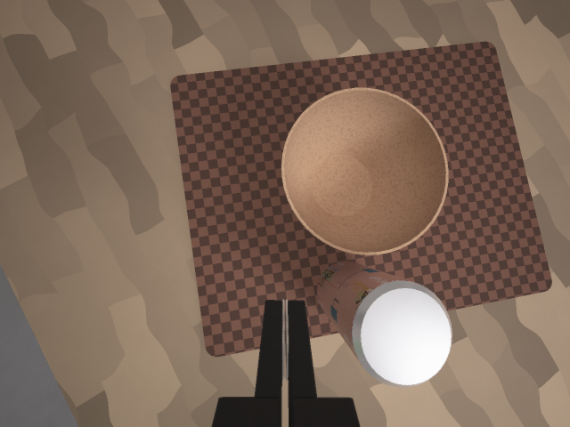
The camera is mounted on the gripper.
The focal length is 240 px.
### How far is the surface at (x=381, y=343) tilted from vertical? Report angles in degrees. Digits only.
90

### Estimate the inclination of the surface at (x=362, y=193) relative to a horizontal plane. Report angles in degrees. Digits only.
0

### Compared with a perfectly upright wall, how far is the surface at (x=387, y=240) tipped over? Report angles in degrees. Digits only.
16

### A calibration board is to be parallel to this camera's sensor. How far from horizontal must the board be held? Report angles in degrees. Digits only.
6

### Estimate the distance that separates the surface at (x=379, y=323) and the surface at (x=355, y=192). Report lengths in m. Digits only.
0.158

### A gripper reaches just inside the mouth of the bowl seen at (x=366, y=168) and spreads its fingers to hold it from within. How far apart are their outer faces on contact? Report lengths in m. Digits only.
0.141

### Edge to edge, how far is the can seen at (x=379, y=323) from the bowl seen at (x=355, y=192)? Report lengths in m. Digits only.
0.013

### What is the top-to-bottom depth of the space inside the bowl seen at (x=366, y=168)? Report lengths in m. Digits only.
0.070

